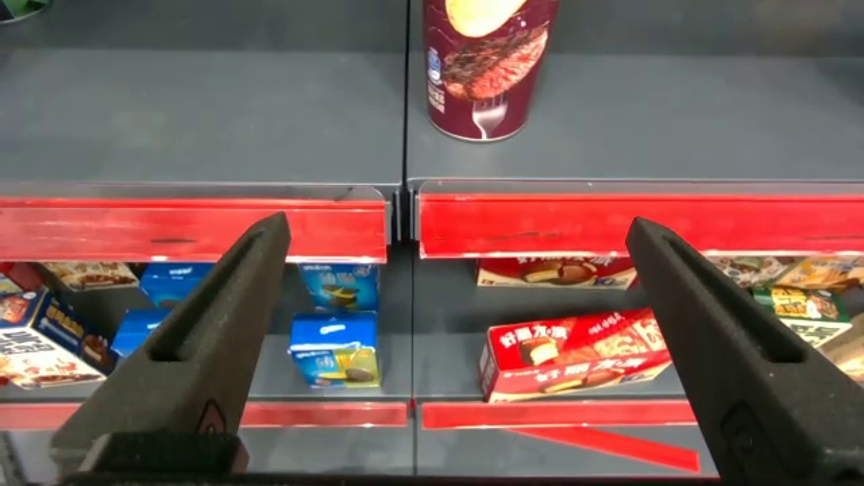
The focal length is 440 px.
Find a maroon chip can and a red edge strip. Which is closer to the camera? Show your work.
Maroon chip can: pixel (488, 61), depth: about 25.3 cm
Red edge strip: pixel (581, 220), depth: about 29.2 cm
Compare the depths: 25.3 < 29.2
Answer: maroon chip can
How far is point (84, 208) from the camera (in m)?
0.26
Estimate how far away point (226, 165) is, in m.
0.28
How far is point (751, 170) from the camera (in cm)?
29.3
